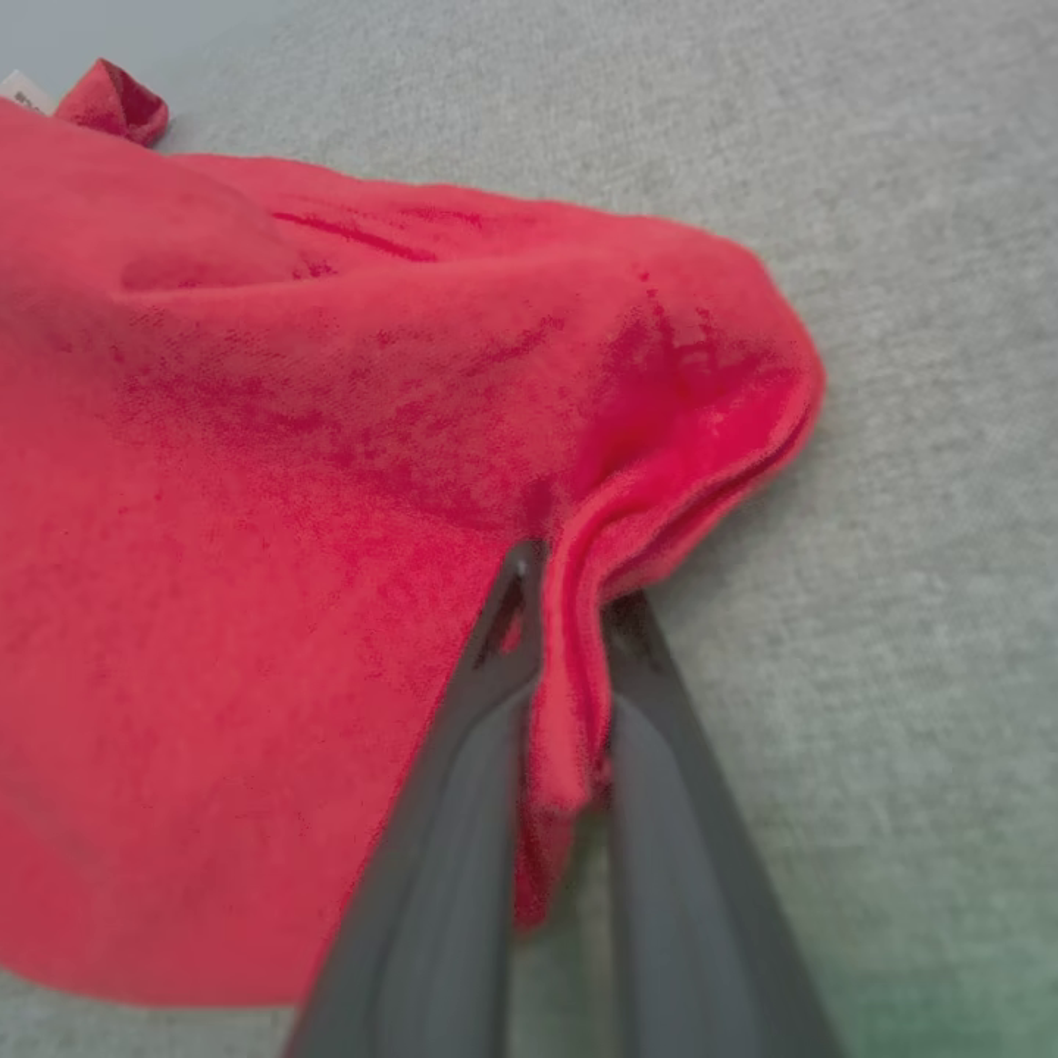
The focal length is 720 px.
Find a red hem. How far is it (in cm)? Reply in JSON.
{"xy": [663, 457], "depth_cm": 9.1}
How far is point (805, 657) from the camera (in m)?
0.081
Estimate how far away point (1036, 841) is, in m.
0.068
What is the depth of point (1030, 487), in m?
0.081
